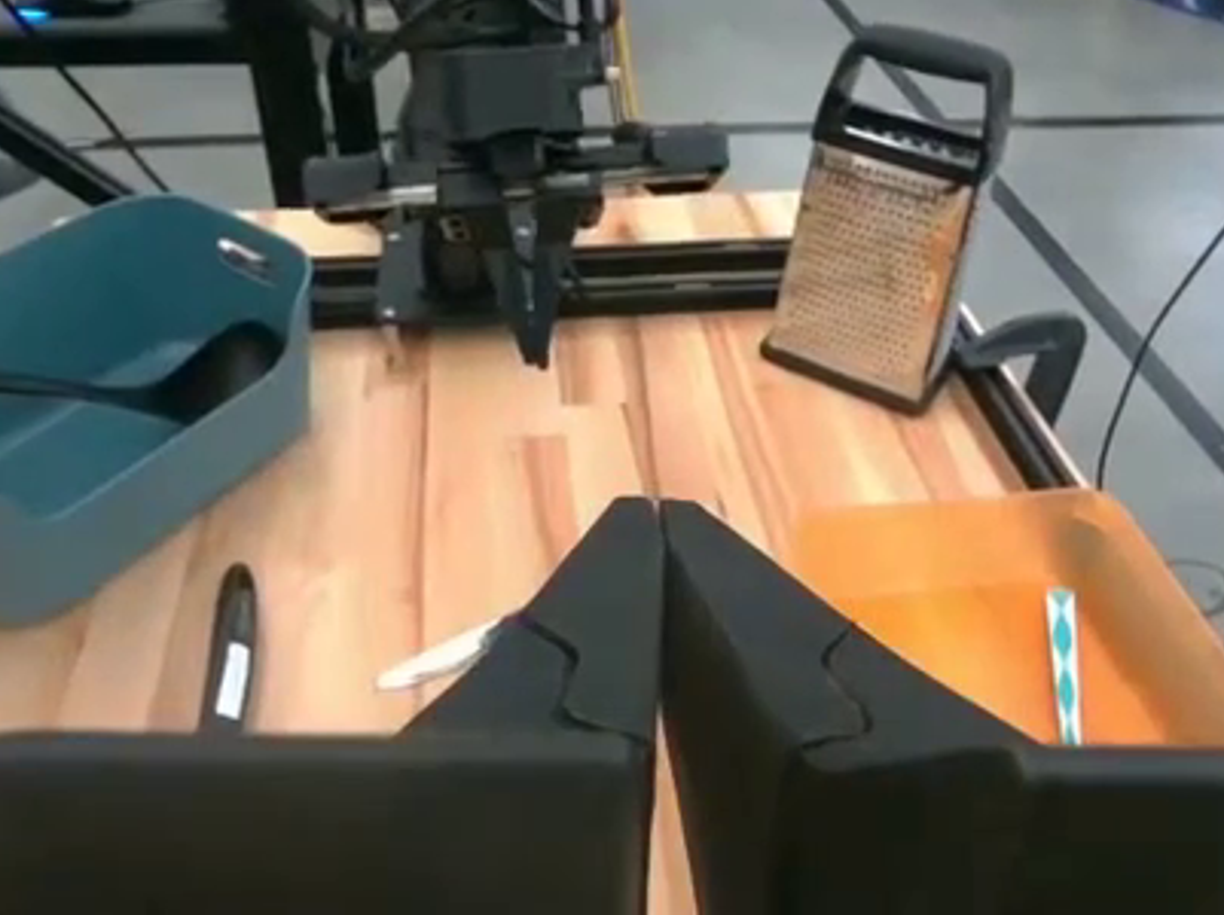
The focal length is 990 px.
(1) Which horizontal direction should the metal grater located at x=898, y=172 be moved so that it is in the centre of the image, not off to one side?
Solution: Left.
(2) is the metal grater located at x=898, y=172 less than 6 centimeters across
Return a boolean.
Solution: False
